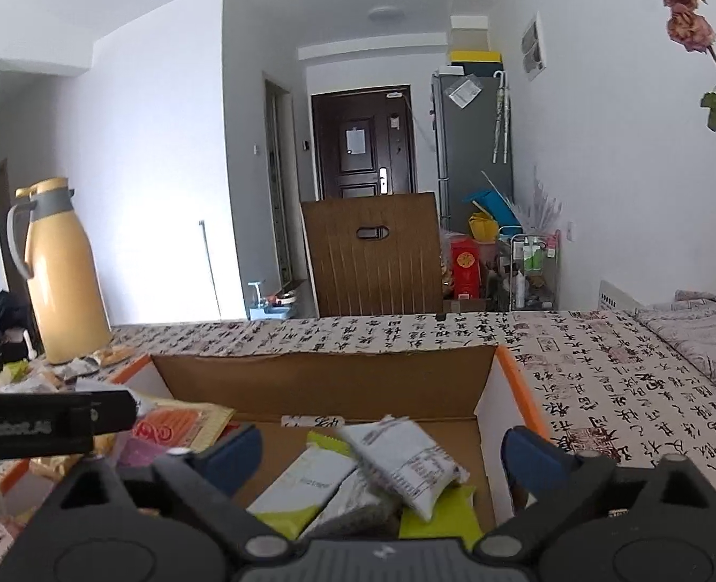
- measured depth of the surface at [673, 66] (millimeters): 650
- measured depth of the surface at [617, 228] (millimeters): 1150
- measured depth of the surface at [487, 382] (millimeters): 303
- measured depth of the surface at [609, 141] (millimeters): 1129
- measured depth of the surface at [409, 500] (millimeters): 157
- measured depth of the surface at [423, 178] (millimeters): 4478
